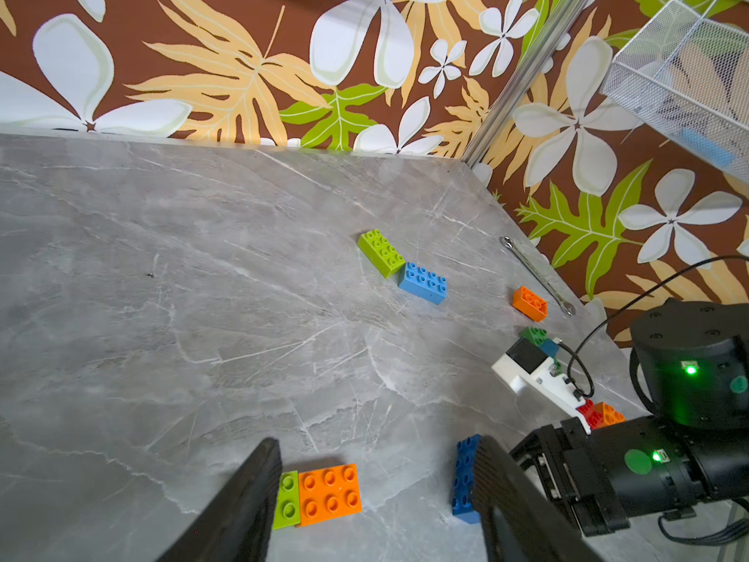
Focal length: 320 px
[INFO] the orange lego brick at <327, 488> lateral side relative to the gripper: Left
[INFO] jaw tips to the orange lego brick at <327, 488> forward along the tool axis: 8.6 cm
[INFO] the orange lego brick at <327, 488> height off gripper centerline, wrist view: 15.9 cm down
